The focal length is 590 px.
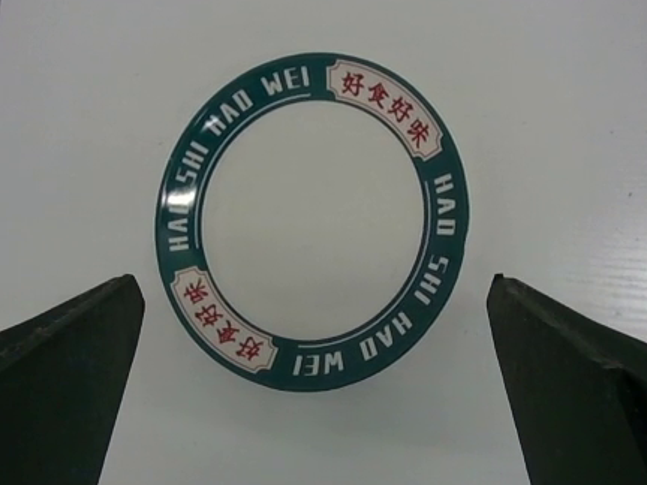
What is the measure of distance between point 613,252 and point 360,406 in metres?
0.147

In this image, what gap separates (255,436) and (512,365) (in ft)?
0.748

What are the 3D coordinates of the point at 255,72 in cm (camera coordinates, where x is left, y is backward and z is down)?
(3.9, -33.1, -9.7)

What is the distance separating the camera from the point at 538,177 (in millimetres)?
285

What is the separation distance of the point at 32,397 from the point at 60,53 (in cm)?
37.6

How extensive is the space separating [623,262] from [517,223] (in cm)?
5.1

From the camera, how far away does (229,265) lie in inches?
13.40

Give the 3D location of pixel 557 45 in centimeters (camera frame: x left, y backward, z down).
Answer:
(-11.8, -28.6, -9.9)

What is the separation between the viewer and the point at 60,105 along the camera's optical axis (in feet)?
1.335

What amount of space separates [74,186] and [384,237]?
8.66 inches

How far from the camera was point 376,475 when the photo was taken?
30.3cm

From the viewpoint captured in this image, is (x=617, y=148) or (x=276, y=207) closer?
(x=617, y=148)

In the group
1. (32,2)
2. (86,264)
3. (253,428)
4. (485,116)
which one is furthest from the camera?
(32,2)

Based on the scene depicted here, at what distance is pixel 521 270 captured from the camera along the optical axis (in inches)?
11.19

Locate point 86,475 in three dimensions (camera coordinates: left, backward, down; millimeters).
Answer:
(48, -122, 47)

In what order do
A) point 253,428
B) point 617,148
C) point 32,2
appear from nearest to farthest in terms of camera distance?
point 617,148, point 253,428, point 32,2

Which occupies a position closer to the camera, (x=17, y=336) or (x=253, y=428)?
(x=17, y=336)

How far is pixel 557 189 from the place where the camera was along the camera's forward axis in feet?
0.922

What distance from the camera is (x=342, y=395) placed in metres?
0.312

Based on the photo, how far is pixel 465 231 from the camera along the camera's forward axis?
0.948 feet

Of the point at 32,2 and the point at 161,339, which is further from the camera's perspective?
the point at 32,2

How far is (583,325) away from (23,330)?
0.102 metres

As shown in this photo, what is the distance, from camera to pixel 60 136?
0.404 m
